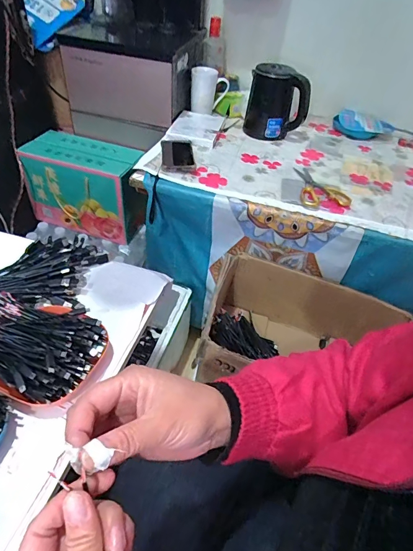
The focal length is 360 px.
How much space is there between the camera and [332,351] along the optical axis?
0.411 meters

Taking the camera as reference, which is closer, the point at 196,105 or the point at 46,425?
the point at 46,425

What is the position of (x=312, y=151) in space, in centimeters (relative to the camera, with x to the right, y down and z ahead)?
(29.2, -34.0, 99.8)

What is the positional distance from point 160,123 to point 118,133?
124 mm

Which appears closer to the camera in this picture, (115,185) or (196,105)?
(115,185)

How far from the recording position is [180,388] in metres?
0.287

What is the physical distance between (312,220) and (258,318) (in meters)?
0.304

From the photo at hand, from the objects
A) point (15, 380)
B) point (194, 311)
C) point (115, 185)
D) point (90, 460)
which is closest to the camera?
point (90, 460)

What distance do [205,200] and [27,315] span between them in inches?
17.82

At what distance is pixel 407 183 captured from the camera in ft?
2.987

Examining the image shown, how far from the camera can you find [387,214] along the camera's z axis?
2.626 ft

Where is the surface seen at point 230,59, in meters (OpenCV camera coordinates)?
(0.088, -0.797, 1.345)

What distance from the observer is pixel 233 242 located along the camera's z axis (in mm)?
856

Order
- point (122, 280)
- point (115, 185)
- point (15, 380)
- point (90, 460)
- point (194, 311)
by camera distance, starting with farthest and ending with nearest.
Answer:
point (194, 311) > point (115, 185) > point (122, 280) > point (15, 380) > point (90, 460)

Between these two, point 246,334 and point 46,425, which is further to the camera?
point 246,334

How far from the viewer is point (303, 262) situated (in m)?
0.833

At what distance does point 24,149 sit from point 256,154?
2.099 feet

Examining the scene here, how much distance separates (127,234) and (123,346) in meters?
0.663

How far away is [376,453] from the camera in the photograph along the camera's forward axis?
0.250 meters

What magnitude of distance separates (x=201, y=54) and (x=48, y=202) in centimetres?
64.2

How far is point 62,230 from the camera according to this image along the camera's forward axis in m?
1.127

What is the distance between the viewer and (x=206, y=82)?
1.066 metres

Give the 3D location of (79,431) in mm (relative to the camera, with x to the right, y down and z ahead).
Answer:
(-86, 105, 245)
